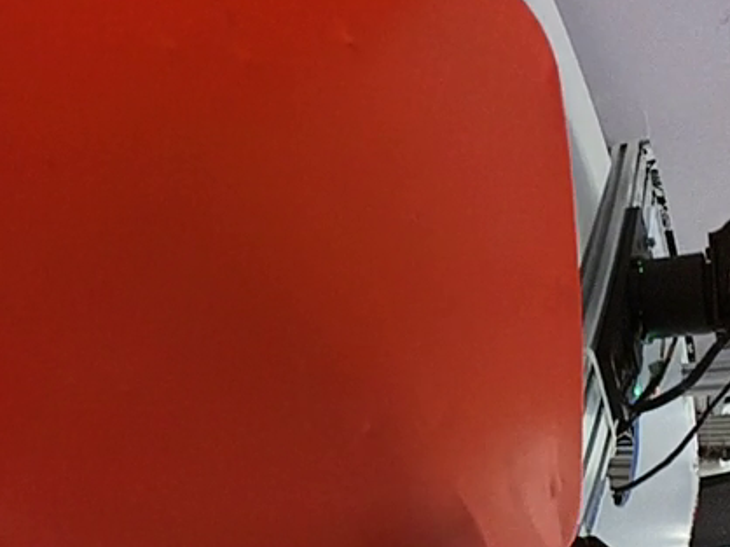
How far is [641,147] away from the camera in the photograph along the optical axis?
1.781 ft

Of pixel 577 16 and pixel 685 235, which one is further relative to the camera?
pixel 685 235

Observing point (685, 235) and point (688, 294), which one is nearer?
point (688, 294)

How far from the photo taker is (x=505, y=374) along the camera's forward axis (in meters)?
0.14

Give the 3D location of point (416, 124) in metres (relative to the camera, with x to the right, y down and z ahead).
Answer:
(0.011, -0.032, 0.127)

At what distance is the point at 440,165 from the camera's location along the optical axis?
0.13 metres

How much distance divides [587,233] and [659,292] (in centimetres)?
7.1

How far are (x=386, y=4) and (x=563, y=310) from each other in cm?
10.2

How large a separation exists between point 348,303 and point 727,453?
3.01 meters

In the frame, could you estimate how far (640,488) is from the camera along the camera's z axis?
1.483ft

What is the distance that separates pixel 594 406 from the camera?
358 millimetres

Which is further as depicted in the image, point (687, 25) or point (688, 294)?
point (687, 25)

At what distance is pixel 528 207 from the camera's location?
163 millimetres

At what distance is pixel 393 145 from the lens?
12.0 cm

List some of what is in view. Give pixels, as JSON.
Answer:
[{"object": "orange box", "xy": [182, 219]}]

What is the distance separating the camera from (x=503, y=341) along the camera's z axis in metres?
0.14

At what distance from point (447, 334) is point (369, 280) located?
2.6 cm

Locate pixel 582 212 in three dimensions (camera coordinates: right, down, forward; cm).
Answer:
(16.2, -4.5, 42.2)
